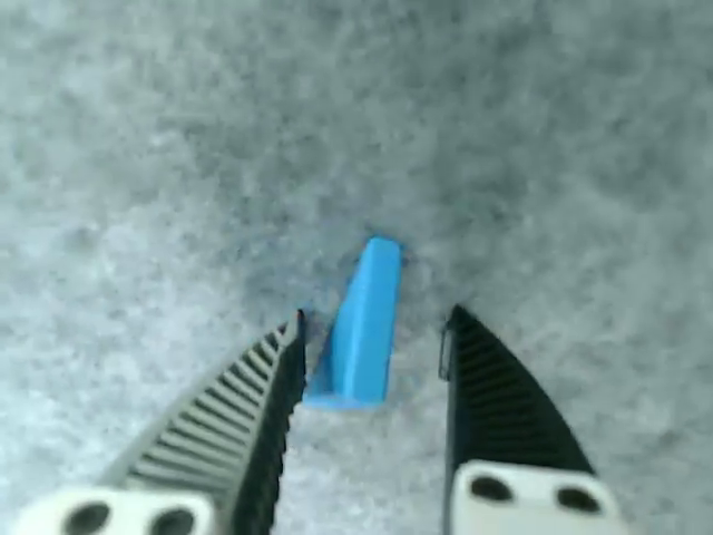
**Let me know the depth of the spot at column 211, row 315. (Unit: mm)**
114

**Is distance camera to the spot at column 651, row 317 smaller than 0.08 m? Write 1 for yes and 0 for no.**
0

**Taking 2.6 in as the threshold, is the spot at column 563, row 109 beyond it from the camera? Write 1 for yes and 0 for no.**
1

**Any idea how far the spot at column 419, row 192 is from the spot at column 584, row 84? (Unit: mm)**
36

